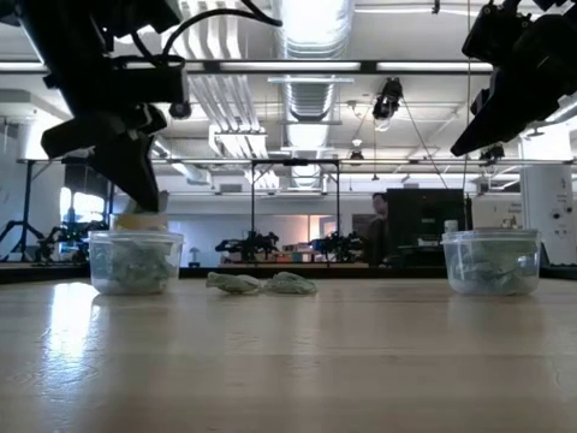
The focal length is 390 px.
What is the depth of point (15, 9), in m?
0.335
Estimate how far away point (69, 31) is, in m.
0.335
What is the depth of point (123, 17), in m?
0.337
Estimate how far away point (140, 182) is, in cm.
38.7
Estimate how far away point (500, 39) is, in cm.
36.6
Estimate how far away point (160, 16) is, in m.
0.349
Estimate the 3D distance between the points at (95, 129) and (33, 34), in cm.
12.5
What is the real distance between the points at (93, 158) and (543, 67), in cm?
39.4
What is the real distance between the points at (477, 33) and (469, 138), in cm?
10.0
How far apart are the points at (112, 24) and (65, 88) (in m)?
0.070
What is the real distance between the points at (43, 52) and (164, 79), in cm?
10.1
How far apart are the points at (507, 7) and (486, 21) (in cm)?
2.3
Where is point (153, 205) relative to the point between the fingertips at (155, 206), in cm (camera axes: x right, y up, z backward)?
-0.1, 0.1, 0.5
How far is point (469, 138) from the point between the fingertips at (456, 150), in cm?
1.9
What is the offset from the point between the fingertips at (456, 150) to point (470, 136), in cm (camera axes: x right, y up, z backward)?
0.7, 1.1, 1.7
